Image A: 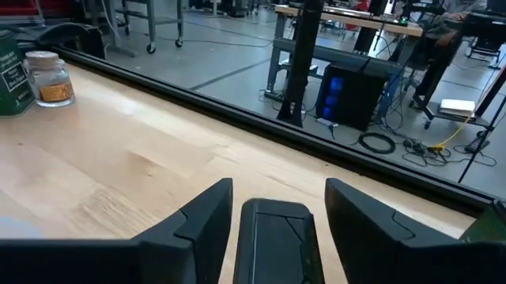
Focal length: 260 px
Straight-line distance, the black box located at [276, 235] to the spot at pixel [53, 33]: 56.9 centimeters.
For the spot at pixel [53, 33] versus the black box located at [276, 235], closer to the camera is the black box located at [276, 235].
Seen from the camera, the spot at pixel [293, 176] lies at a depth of 26.5 centimeters.
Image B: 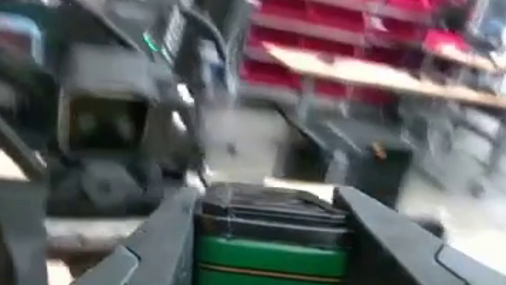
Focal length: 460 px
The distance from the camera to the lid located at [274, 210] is 9.2 centimeters.
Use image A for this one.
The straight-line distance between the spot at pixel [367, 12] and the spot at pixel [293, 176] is 230.2 centimeters.
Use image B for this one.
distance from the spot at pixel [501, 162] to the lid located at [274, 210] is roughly 439.6 centimeters
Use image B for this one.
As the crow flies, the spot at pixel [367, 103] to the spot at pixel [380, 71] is 27.3 centimeters.
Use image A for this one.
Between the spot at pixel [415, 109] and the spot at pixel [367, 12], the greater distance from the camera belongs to the spot at pixel [415, 109].
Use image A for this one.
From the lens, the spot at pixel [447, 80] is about 330.7 centimeters away.
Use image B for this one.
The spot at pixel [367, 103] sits 375.0 centimeters from the camera.
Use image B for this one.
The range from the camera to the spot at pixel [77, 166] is 22.9 centimeters.
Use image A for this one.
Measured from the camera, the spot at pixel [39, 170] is 23.0 centimeters away.
